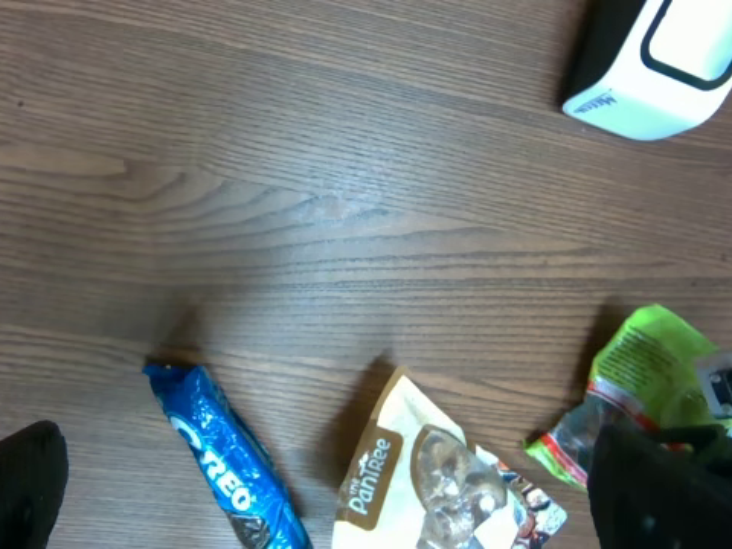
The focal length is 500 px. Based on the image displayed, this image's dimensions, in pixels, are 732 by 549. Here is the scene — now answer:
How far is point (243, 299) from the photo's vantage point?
1.161 feet

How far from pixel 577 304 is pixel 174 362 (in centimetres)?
32.3

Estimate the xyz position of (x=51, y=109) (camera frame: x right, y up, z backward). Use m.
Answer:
(-0.207, 0.109, -0.307)

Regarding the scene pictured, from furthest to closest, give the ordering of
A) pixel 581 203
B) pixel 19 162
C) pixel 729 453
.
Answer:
pixel 581 203
pixel 729 453
pixel 19 162

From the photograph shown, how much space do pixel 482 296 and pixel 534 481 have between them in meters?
0.172

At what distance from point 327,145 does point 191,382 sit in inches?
7.43

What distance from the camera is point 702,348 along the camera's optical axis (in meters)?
0.402

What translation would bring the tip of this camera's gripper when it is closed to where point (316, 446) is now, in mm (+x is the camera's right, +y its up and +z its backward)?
(-29, -99, -287)

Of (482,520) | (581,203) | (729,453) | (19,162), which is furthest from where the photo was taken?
(581,203)

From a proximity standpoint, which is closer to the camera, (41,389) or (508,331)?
(41,389)

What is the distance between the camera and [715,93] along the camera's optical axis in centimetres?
35.6

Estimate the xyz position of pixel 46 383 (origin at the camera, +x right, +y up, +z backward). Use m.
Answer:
(-0.223, -0.076, -0.325)

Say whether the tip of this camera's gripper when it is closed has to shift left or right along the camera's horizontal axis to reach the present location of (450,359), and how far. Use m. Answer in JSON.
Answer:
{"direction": "right", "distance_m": 0.076}

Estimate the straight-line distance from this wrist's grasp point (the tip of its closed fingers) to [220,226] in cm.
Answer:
27.5

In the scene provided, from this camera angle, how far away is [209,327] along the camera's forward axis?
1.148 ft

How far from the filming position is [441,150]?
0.379 metres

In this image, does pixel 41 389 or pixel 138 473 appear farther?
pixel 138 473

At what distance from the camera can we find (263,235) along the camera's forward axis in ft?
1.156

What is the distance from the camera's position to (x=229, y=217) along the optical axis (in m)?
0.345

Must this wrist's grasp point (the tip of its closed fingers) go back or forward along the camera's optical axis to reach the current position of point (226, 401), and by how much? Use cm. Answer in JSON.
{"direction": "forward", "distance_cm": 24.4}

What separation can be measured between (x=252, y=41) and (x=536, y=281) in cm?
28.2

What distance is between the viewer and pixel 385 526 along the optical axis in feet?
1.122

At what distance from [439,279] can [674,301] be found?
0.712 feet

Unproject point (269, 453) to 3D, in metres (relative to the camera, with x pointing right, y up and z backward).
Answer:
(-0.074, -0.137, -0.372)

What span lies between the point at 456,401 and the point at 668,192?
0.815 feet

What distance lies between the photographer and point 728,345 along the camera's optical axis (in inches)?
18.51

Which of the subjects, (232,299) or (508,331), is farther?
(508,331)
